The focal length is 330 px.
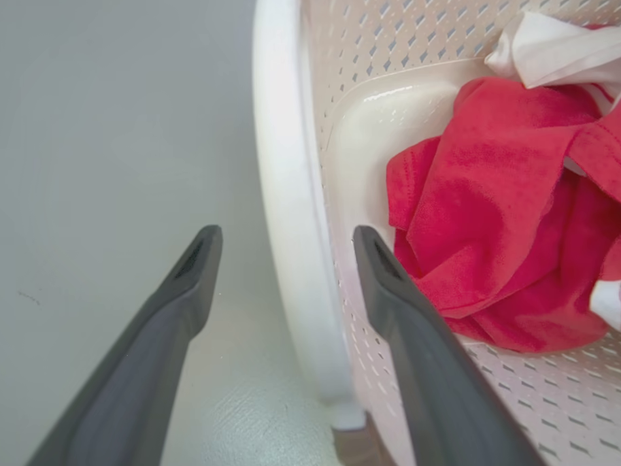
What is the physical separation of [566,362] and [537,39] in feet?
0.518

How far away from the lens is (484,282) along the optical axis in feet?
0.493

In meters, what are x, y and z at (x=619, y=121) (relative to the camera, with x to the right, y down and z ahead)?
(0.118, -0.043, 0.131)

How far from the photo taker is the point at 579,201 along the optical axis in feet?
0.492

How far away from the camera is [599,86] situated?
0.522ft

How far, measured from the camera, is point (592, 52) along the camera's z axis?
0.152 m

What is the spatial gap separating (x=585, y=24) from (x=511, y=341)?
0.166 metres

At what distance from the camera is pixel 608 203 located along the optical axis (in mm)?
142

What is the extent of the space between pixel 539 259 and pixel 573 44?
10.2 centimetres

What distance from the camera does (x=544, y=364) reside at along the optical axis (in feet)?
0.551

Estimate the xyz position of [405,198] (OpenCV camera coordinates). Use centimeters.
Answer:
(5.1, -1.9, 18.5)

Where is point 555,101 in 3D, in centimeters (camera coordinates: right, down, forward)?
(11.6, -6.3, 16.3)

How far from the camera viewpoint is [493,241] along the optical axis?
14.9cm

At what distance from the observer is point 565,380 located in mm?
158

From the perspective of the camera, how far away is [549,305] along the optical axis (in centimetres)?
15.3

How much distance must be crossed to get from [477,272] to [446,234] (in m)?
0.022

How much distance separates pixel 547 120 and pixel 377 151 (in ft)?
0.272

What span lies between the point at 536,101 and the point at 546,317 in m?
0.101
